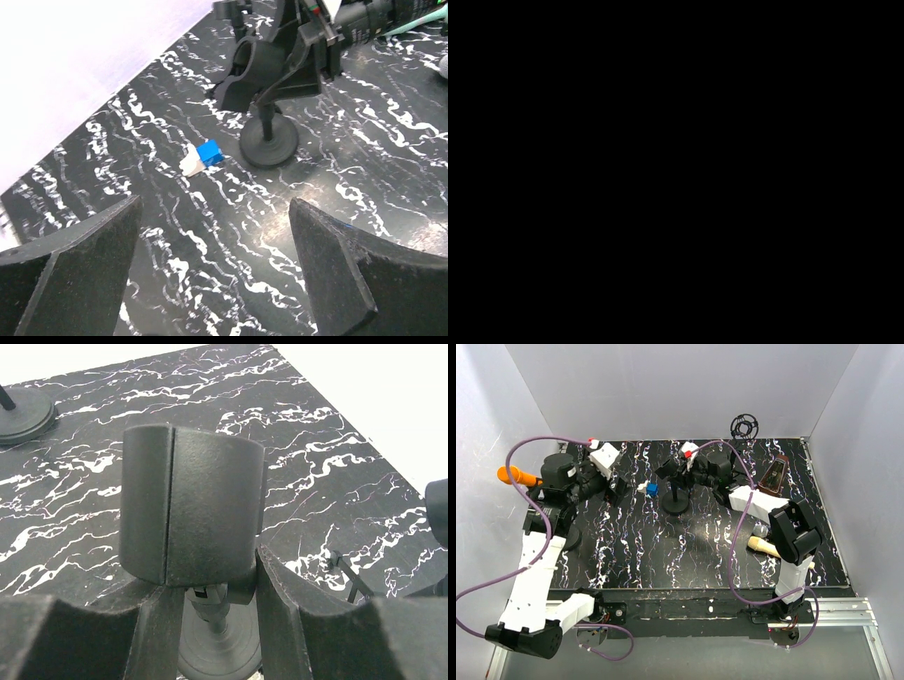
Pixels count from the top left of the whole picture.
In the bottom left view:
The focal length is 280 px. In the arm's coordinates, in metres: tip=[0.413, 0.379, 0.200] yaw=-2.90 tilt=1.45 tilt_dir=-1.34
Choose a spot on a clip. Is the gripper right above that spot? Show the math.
Clip: pixel (190, 505)
Spot straight below the gripper: (211, 620)
Offset right in the picture ≈ -0.013 m
Offset up in the picture ≈ -0.028 m (measured in the arm's xy plane; from this camera angle, the point appears above the landing spot)
Picture right, in the arm's axes = (cos(yaw), sin(yaw)) = (cos(-2.90), sin(-2.90)) = (-0.971, -0.239)
Picture up, in the arm's axes = (-sin(yaw), cos(yaw)) = (0.239, -0.971)
Move = offset right × picture right + offset up × picture up = -0.013 × (-0.971, -0.239) + (-0.028) × (0.239, -0.971) = (0.006, 0.030) m
Target = tip + move = (0.413, 0.379) + (0.006, 0.030) = (0.419, 0.409) m
Length of the move = √(0.006² + 0.030²) = 0.031 m
Lined up (within 0.02 m)? 0.031 ≥ 0.02, so no
